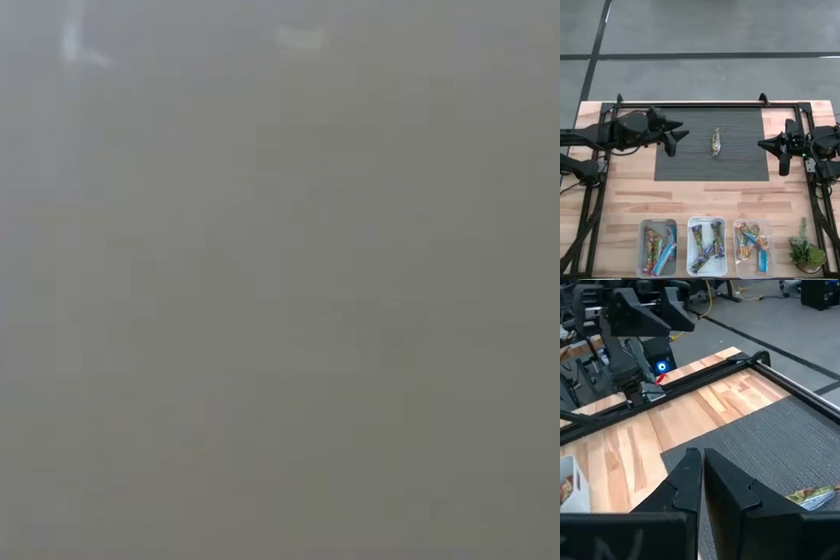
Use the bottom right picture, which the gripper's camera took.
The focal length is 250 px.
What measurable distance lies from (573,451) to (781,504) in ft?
2.34

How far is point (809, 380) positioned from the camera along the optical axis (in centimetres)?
215.4

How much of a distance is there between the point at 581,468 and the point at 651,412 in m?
0.24

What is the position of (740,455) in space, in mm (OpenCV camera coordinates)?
(83, 73, 531)

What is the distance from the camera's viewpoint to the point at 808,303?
3.44 meters

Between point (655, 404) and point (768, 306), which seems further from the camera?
point (768, 306)

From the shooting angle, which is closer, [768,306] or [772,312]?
[772,312]

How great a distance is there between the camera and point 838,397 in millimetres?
1914

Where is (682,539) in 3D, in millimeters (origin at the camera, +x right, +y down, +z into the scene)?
(-2, 17, 35)

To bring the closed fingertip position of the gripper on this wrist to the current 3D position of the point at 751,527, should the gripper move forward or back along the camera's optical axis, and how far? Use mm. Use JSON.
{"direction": "back", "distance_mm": 56}

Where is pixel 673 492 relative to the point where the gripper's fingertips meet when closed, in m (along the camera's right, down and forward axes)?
(-0.010, 0.002, -0.043)

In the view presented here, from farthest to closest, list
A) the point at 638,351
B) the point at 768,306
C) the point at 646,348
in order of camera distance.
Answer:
the point at 768,306 → the point at 646,348 → the point at 638,351

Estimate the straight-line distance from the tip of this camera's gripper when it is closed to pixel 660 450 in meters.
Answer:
0.50

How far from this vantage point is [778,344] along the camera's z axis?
279.6 centimetres

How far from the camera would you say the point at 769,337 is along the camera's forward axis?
2.98m

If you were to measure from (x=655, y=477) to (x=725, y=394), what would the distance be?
1.052 ft

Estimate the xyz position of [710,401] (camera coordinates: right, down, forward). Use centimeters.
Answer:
(2.7, -5.1, 70.8)

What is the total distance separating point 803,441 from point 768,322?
3200 millimetres

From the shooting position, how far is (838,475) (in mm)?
448

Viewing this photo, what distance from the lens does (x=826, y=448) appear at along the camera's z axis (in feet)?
1.63

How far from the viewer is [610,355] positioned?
0.65 metres

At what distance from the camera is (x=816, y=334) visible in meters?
2.80

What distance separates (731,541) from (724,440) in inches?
20.03

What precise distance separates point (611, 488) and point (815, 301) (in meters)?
3.65

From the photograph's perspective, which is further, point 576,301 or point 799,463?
point 799,463

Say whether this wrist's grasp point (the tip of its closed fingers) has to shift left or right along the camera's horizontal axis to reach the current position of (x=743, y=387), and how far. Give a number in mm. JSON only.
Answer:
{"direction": "right", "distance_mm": 118}

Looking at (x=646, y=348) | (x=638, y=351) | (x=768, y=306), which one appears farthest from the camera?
(x=768, y=306)
